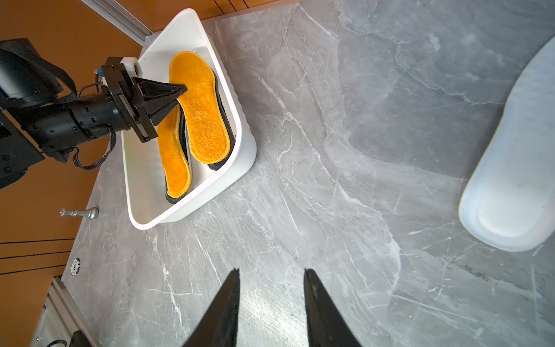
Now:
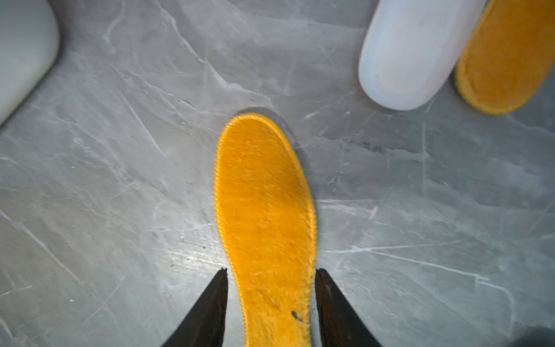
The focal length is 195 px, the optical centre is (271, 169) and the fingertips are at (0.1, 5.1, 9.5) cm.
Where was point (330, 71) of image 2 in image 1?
[432, 204]
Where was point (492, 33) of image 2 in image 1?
out of view
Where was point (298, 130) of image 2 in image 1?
[403, 241]
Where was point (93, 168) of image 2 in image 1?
[254, 230]
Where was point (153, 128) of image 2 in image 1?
[295, 215]
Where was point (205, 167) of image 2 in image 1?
[326, 250]
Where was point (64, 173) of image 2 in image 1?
[238, 229]
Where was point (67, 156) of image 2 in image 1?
[242, 220]
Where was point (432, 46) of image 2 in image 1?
[532, 204]
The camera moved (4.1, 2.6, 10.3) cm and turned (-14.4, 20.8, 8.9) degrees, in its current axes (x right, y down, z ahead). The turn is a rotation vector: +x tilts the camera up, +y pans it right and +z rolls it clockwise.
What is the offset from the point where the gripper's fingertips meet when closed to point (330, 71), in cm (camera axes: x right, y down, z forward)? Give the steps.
Same point in image 1: (432, 204)
Lens distortion: small, but non-square pixels can throw off triangulation
Depth ≈ 15.1 cm
Right of the camera ≈ 4.5 cm
Down from the camera ≈ -7.1 cm
From the fingertips = (right, down, depth) - fingertips = (4.5, -7.1, 15.1) - (0.1, 5.1, 9.5) = (4.4, -12.2, 5.6) cm
Between the fingers? no
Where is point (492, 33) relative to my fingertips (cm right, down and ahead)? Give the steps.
Same point in image 1: out of view, so can't triangulate
Depth ≈ 12.8 cm
Right of the camera ≈ 14.6 cm
Down from the camera ≈ -8.3 cm
From the fingertips = (right, down, depth) - fingertips = (14.6, -8.3, 12.8) - (0.1, 5.1, 9.5) = (14.5, -13.4, 3.3) cm
Between the fingers? no
